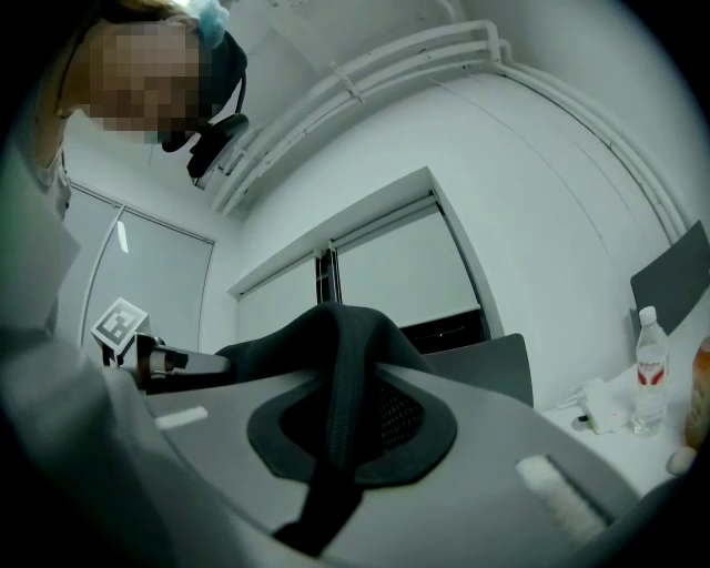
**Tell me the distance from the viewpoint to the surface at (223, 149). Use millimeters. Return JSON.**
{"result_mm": 1606}

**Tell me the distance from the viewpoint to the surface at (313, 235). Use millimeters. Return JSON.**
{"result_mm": 1033}

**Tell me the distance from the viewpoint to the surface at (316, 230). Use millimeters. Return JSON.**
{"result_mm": 988}

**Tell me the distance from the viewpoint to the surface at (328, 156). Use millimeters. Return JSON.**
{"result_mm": 1173}

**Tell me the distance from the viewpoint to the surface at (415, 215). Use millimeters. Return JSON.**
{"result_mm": 854}

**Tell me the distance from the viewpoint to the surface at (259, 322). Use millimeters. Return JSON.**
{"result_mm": 1328}

